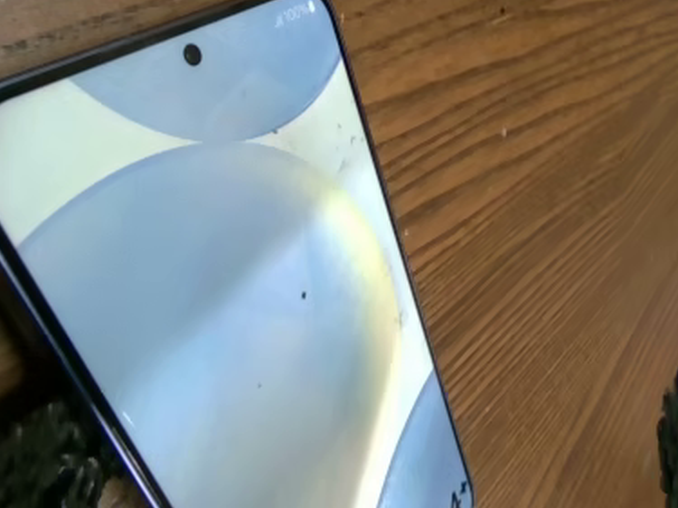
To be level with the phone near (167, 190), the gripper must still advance 1.9 centimeters.
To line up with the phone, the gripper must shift left.
